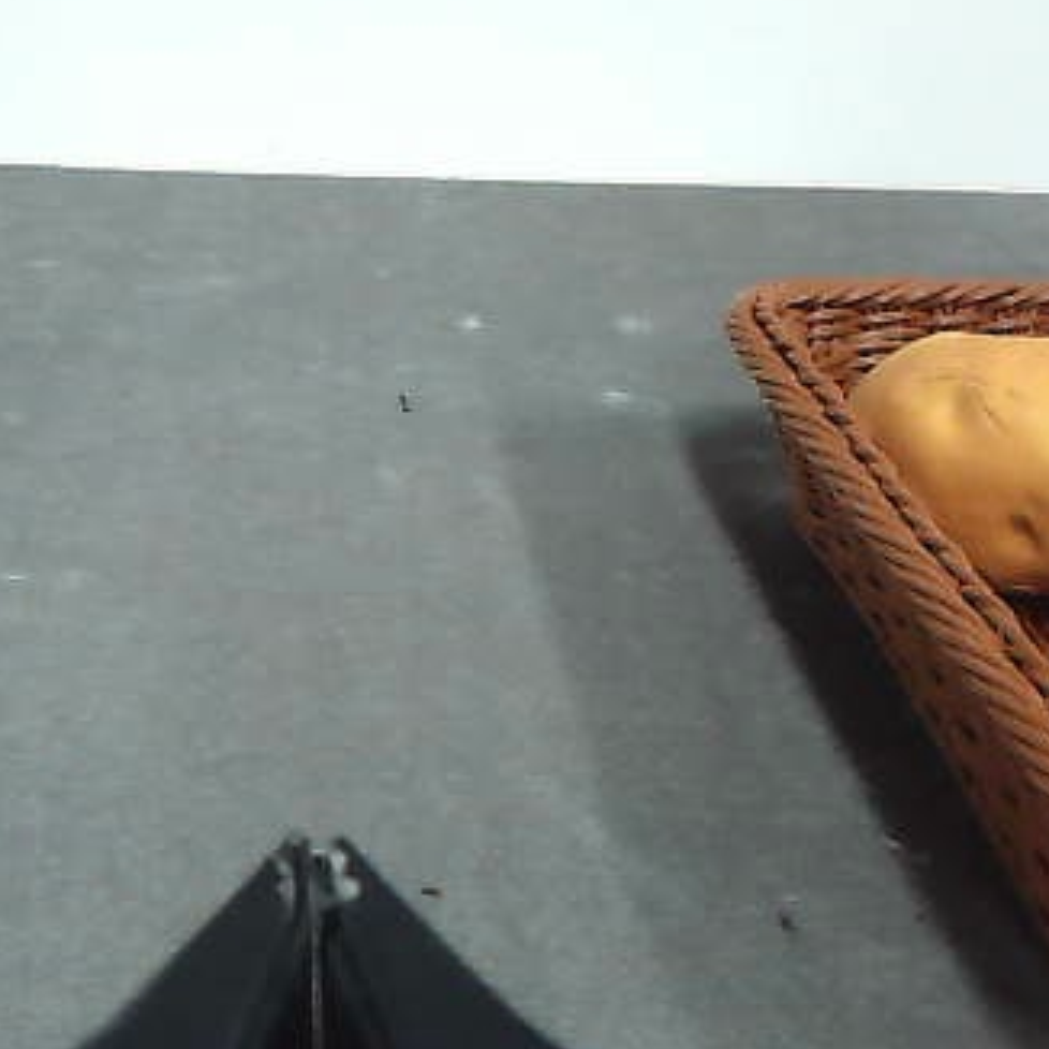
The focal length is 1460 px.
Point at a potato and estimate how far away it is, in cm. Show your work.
Location: (1047, 455)
Opposite edges: (1020, 589), (1031, 338)
Span in the image = sqrt((1031 - 1020)^2 + (589 - 338)^2) = 251 px
True span ≈ 6.4 cm
Distance = focal length * true span / span in the image = 1460 * 6.4 / 251 = 37.2 cm
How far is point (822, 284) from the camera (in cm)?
44.5
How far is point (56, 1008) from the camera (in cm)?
27.8
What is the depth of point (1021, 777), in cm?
25.7
